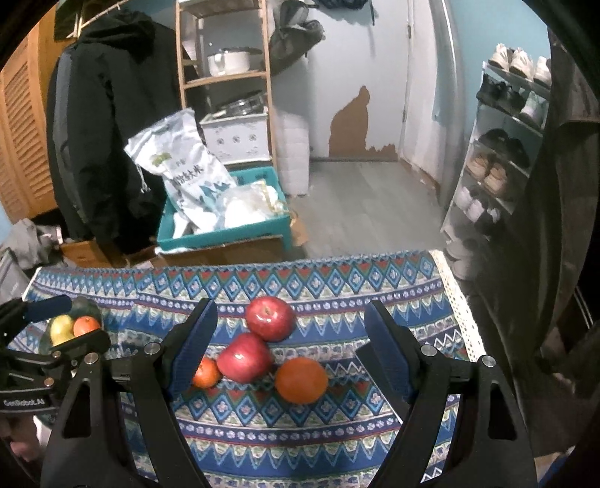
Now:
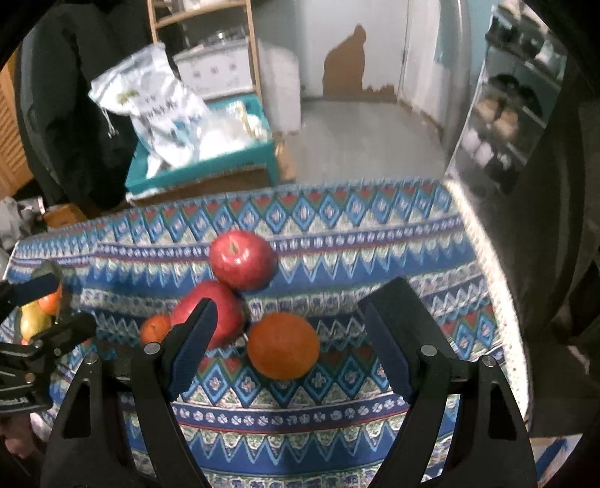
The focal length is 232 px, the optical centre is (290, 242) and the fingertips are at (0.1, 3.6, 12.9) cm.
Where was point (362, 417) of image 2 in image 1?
[359, 433]
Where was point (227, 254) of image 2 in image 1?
[261, 315]
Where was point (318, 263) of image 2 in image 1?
[326, 321]
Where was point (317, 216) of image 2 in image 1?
[326, 285]
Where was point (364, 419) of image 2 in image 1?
[361, 435]
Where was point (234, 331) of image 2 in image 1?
[262, 370]
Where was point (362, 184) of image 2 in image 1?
[361, 259]
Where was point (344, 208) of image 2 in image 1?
[347, 279]
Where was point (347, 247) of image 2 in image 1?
[349, 309]
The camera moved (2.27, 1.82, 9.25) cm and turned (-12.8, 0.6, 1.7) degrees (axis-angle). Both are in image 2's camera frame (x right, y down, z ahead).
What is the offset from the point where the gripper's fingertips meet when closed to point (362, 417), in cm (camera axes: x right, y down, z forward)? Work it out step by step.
Match in image 1: (359, 433)
Lens distortion: too large to triangulate
Depth by eye ≈ 17.6 cm
Right of the camera ≈ 7.3 cm
Down from the camera ≈ 17.6 cm
From the fingertips = (right, down, depth) - fingertips = (7.3, 17.6, 17.6) - (0.1, 3.6, 12.9) = (7.2, 14.0, 4.7) cm
Would closing now pinch that exact spot? no
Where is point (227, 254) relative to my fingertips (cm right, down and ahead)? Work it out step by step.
Match in image 1: (261, 315)
Lens distortion: small
Corrected for the turn = (261, 315) rotated by (12.8, -0.6, -1.7) degrees = (261, 262)
Shift in x = 261 - 227 = 34 px
Pixels from centre = 261 - 290 = -29 px
Depth = (focal length * move right - pixels from centre * move ahead) / shift = (232 * 2.27 - (-29) * 9.25) / 34 = (526.64 - (-268.25)) / 34 = 794.89 / 34 = 23.4 cm
Right of the camera = (x - centre x) * depth / focal length = (227 - 290) * 23.4 / 232 = -6.4 cm
Down from the camera = (y - centre y) * depth / focal length = (254 - 242) * 23.4 / 232 = 1.2 cm
From the fingertips = (right, down, depth) - fingertips = (-6.4, 1.2, 23.4) - (0.1, 3.6, 12.9) = (-6.5, -2.4, 10.5) cm
Would closing now pinch that exact spot? no
